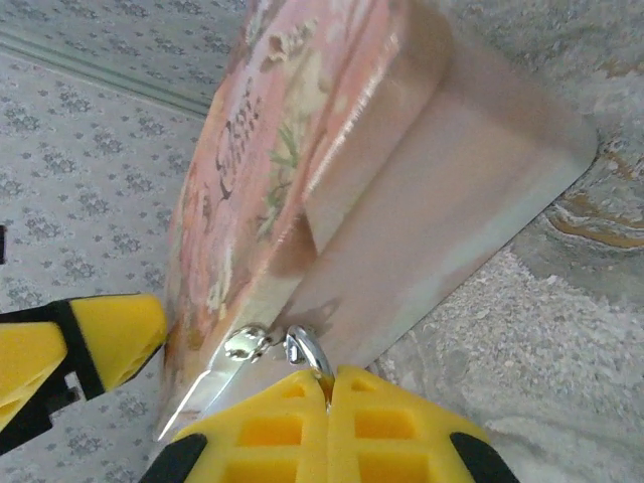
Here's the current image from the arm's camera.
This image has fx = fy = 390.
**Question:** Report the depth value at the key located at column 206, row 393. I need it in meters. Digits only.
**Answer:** 0.18

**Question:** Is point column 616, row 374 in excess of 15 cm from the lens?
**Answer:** no

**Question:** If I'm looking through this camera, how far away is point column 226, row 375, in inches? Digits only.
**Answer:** 7

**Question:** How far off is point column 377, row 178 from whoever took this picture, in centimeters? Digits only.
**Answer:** 11

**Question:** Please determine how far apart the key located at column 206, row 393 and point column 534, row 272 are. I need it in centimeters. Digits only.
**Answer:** 15

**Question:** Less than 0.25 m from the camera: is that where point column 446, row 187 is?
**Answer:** yes

